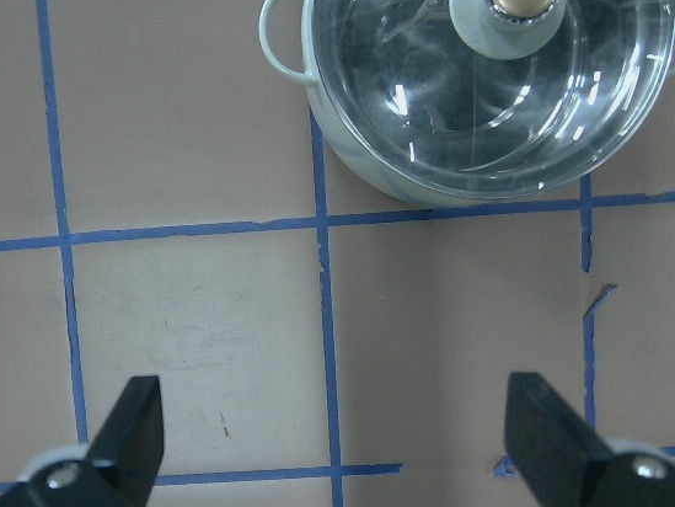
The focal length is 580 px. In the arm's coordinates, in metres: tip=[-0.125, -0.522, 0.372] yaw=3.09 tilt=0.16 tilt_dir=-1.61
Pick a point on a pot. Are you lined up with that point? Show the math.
Pot: pixel (469, 80)
Going straight down, the gripper lands at: (315, 273)
Gap right in the picture ≈ 0.120 m
Gap up in the picture ≈ 0.155 m
Picture right, in the arm's axes = (cos(yaw), sin(yaw)) = (cos(3.09), sin(3.09)) = (-0.999, 0.052)
Picture up, in the arm's axes = (-sin(yaw), cos(yaw)) = (-0.052, -0.999)
Move = gap right × picture right + gap up × picture up = 0.120 × (-0.999, 0.052) + 0.155 × (-0.052, -0.999) = (-0.128, -0.149) m
New position = tip + move = (-0.125, -0.522) + (-0.128, -0.149) = (-0.253, -0.671) m
Length of the move = √((-0.128)² + (-0.149)²) = 0.196 m
Lined up (within 0.02 m)? 0.196 ≥ 0.02, so no
